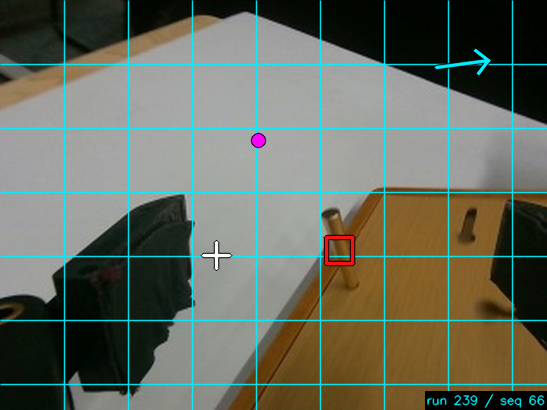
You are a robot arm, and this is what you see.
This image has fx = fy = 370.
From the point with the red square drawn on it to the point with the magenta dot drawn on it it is 0.141m.
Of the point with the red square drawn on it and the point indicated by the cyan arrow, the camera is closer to the point with the red square drawn on it.
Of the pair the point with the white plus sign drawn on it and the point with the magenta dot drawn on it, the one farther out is the point with the magenta dot drawn on it.
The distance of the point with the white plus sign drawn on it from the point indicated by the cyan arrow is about 0.494m.
